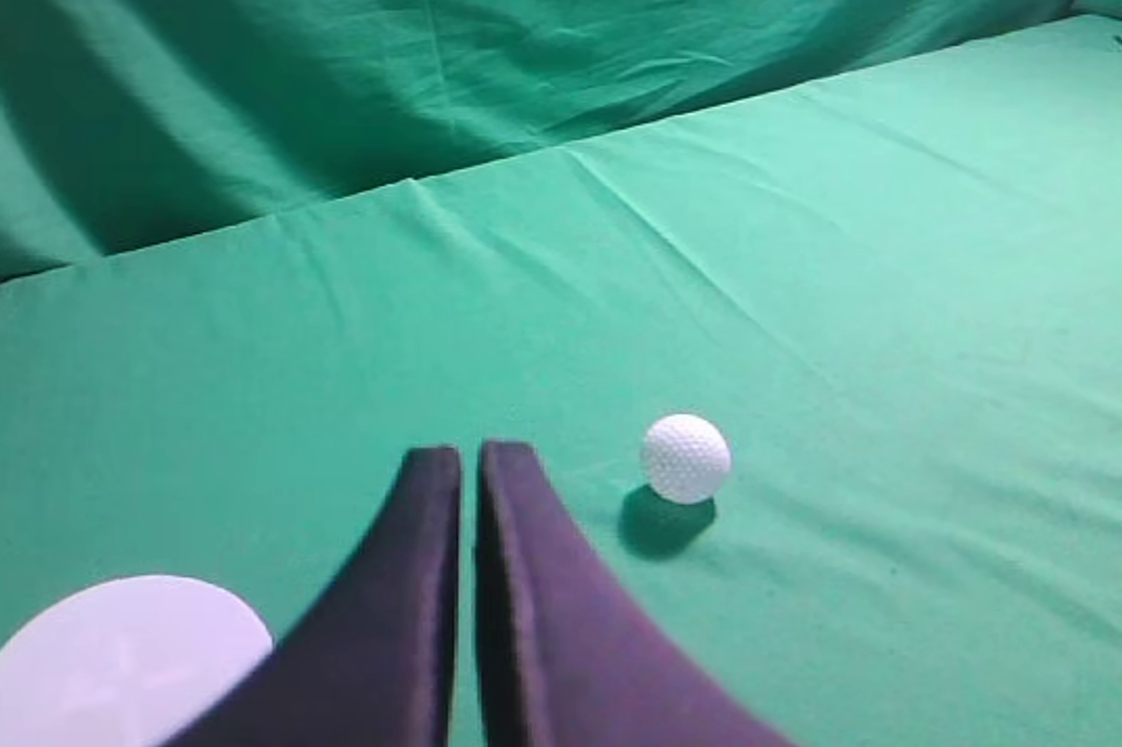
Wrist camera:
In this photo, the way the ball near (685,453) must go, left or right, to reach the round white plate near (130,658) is left.
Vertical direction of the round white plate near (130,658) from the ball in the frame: down
